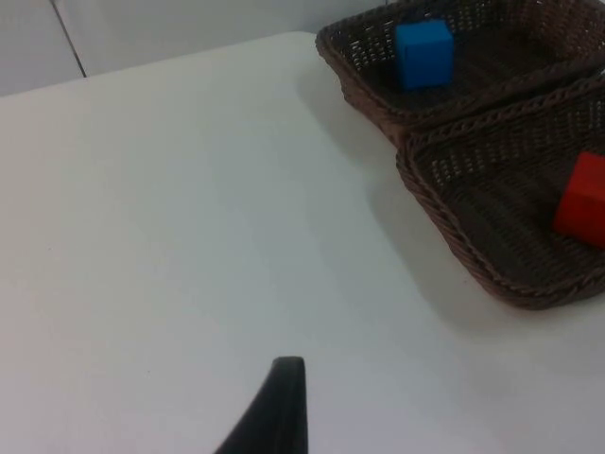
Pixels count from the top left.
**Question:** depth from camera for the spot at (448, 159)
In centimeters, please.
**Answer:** Around 52.0 centimeters.

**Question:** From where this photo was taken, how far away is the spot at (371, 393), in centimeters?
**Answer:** Around 42.2 centimeters.

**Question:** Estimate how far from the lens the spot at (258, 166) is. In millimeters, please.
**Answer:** Around 593 millimeters.

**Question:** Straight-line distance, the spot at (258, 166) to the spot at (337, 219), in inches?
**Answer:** Around 4.4 inches.

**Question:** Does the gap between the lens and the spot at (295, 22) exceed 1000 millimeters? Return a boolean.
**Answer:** False

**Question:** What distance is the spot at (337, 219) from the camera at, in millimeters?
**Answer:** Around 537 millimeters.

